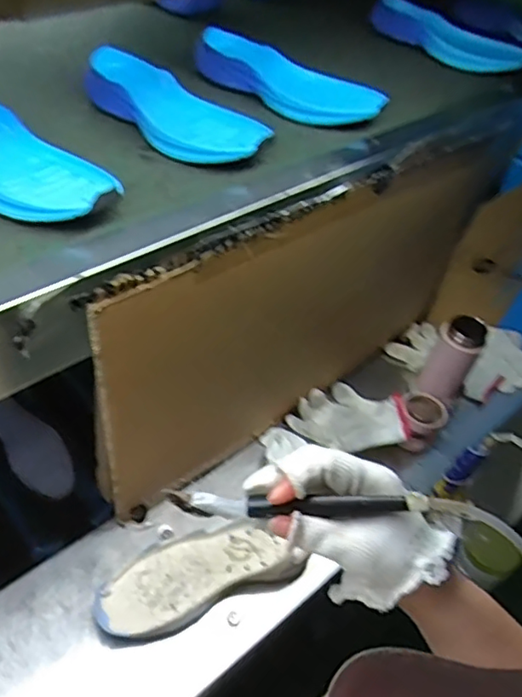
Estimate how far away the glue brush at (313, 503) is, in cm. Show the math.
Edge pixels: (174, 505), (429, 508)
True size across the view ≈ 16.5 cm
Apparent size = √((429 − 174)² + (508 − 505)²) = 255 px
Focal length ≈ 580 px
Depth = focal length × true size / apparent size = 580 × 16.5 / 255 = 37.5 cm
